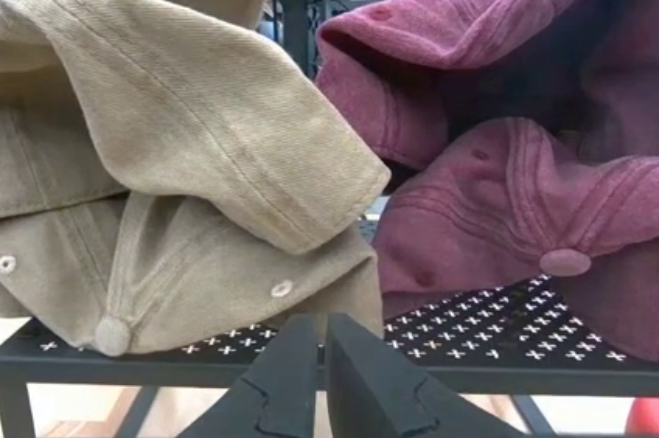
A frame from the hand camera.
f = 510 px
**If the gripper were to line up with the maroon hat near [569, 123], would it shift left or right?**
Confirmed: right.

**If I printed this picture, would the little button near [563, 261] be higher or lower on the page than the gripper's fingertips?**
The little button near [563, 261] is higher in the picture.

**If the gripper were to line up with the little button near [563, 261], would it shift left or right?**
Confirmed: right.

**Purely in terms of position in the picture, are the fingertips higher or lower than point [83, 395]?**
The fingertips are higher in the picture.

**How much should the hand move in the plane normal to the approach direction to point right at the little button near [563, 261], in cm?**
It's 12.1 cm right and 3.1 cm down.

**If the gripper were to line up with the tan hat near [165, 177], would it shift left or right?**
Confirmed: left.

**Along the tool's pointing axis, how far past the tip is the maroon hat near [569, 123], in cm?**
18.4 cm forward.

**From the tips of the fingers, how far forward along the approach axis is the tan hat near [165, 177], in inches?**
3.4 in ahead.

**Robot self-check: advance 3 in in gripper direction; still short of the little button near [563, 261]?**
Yes

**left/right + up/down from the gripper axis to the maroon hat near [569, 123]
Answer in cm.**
The gripper should go 14.9 cm right and 2.3 cm up.

